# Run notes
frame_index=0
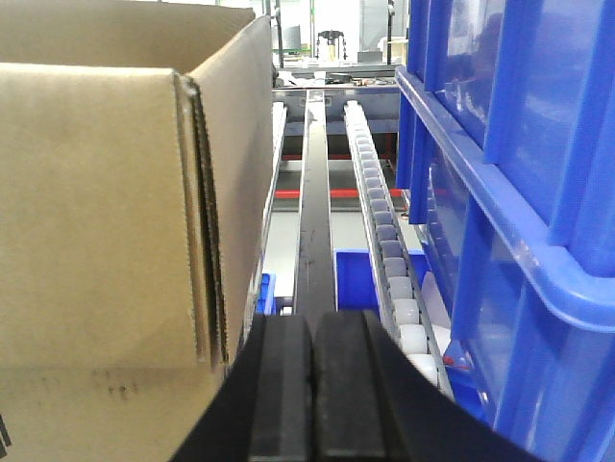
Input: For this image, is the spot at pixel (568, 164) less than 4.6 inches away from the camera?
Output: No
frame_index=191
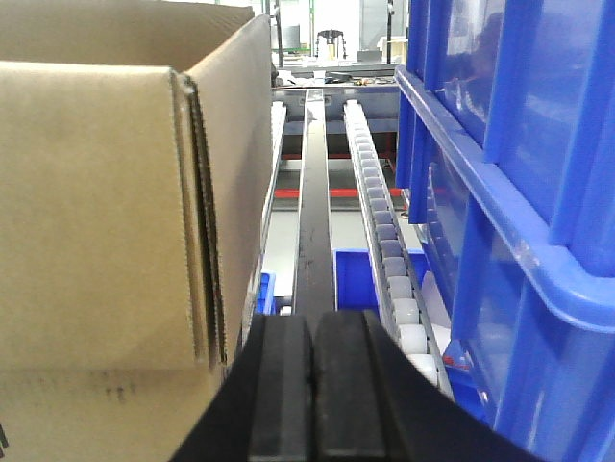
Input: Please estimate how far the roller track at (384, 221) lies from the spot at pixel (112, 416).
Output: 16.2 inches
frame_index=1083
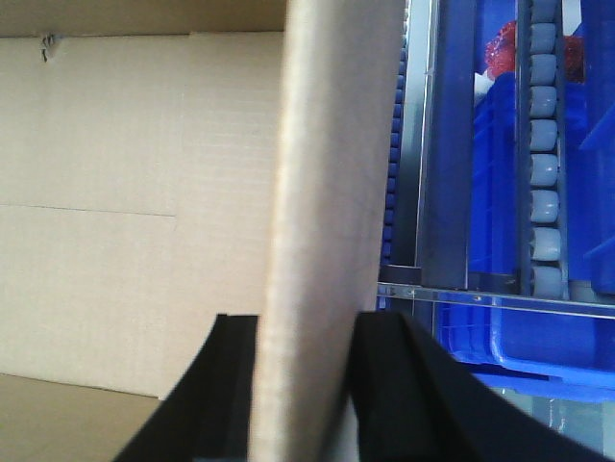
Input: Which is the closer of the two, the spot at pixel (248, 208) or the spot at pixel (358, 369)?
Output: The spot at pixel (358, 369)
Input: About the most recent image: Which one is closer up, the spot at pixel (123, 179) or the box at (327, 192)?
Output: The box at (327, 192)
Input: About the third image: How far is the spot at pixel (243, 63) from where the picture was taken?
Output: 12.6 inches
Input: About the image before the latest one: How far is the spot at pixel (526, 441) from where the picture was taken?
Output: 10.6 inches
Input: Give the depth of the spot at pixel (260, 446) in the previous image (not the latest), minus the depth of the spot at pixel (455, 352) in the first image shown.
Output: -12.3 inches
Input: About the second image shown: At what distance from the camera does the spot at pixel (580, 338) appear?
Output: 8.4 inches
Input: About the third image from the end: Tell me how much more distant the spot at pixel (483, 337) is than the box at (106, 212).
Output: 6.3 inches
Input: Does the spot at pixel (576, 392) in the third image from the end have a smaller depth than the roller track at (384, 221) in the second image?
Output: Yes
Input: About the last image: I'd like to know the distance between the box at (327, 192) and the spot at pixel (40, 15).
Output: 13.1 inches
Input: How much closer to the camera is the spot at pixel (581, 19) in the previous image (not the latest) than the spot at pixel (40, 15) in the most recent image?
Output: 5.0 inches
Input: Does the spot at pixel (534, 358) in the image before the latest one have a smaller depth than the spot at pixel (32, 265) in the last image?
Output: Yes
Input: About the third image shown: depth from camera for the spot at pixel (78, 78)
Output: 13.9 inches
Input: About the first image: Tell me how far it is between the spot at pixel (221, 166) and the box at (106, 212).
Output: 2.1 inches
